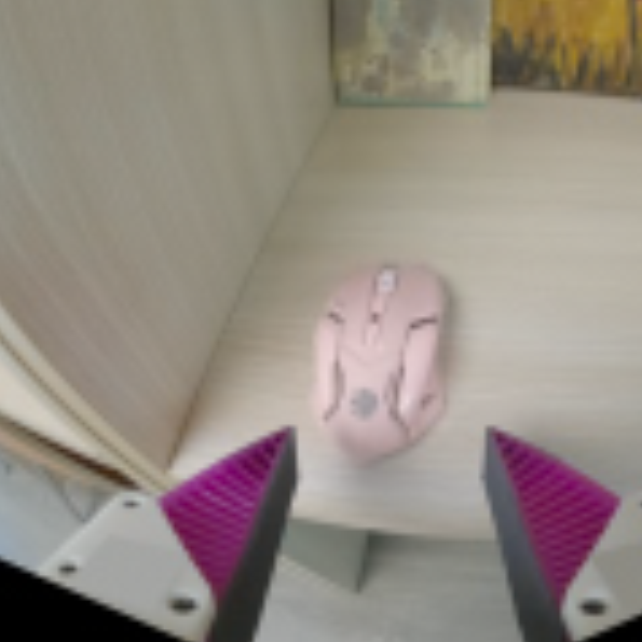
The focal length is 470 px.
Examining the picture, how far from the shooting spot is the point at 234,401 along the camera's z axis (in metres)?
0.267

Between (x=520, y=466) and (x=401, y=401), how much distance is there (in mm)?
96

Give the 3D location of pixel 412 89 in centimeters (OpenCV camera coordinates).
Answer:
(9.2, -24.0, 44.2)

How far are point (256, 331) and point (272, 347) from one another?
0.70 inches

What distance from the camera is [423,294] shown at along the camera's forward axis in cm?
25.2

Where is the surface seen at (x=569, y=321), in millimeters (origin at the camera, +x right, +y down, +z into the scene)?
(147, 4, 255)

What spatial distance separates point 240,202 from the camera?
308 millimetres

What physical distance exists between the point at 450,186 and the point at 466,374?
178mm

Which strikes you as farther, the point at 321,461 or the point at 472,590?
the point at 472,590

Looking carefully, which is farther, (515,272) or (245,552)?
(515,272)

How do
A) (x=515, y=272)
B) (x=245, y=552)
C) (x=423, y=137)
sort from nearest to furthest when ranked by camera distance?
(x=245, y=552)
(x=515, y=272)
(x=423, y=137)

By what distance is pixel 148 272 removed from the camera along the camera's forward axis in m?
0.224

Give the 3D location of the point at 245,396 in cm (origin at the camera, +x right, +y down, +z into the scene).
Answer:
(-4.4, 4.4, 26.9)

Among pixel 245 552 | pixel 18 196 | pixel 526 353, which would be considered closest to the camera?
pixel 245 552

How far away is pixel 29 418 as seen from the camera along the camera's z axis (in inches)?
10.84

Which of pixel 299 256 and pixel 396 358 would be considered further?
pixel 299 256

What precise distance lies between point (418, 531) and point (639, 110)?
48.2 cm

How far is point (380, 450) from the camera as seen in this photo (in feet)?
0.715

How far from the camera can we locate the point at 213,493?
117mm

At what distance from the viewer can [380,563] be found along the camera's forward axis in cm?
84.6

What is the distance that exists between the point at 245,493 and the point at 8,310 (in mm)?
105

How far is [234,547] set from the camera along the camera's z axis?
0.095 meters

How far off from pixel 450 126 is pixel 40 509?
53.72 inches
